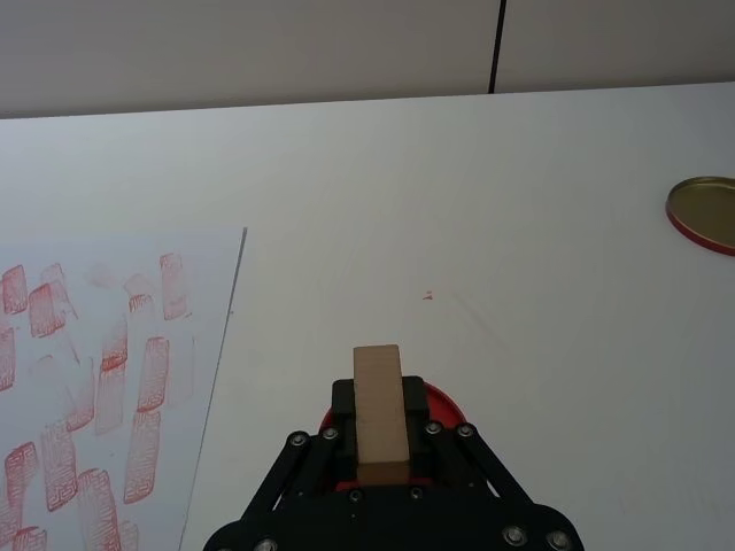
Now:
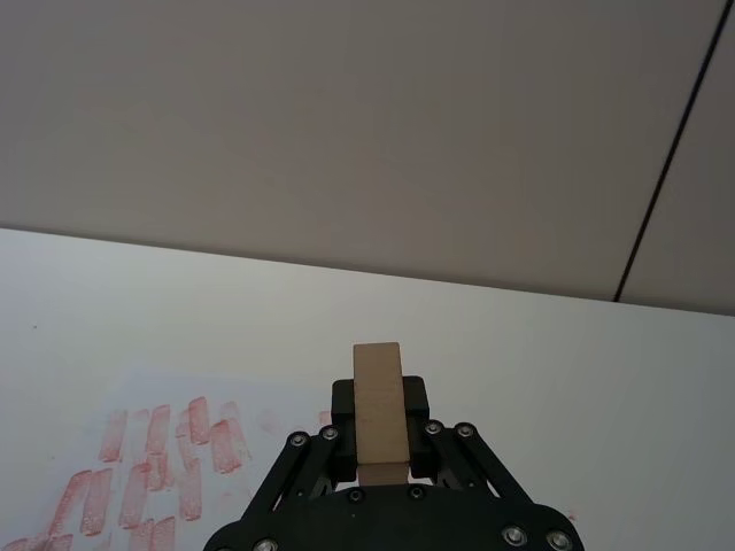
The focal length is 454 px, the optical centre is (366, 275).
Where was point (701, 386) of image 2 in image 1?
[573, 161]
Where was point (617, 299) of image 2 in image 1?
[492, 90]
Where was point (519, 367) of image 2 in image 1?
[384, 174]
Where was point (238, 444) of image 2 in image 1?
[63, 305]
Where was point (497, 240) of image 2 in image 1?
[349, 38]
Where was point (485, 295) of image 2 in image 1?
[349, 111]
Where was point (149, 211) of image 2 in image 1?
out of view
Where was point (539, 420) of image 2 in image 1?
[404, 221]
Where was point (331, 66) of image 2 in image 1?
out of view
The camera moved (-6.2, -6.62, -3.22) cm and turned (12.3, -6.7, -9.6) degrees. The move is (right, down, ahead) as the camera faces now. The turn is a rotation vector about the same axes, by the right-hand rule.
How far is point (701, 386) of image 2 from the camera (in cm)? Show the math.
In image 1: (573, 161)
Lens distortion: small
Without the rotation = (573, 161) rotated by (-12.3, 6.7, 9.6) degrees = (644, 298)
Disparity in y = 298 − 386 = -88 px
Pixels from centre = 298 − 275 = 23 px
Depth = (focal length × move down − pixels from centre × move ahead) / disparity = (454 × (-6.62) − 23 × (-3.22)) / (-88) = (-3005.48 − (-74.06)) / (-88) = -2931.42 / (-88) = 33.3 cm
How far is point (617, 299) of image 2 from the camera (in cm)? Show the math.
In image 1: (492, 90)
Lens distortion: small
Without the rotation = (492, 90) rotated by (-12.3, 6.7, 9.6) degrees = (563, 217)
Disparity in y = 217 − 299 = -82 px
Pixels from centre = 217 − 275 = -58 px
Depth = (focal length × move down − pixels from centre × move ahead) / disparity = (454 × (-6.62) − (-58) × (-3.22)) / (-82) = (-3005.48 − 186.76) / (-82) = -3192.24 / (-82) = 38.9 cm
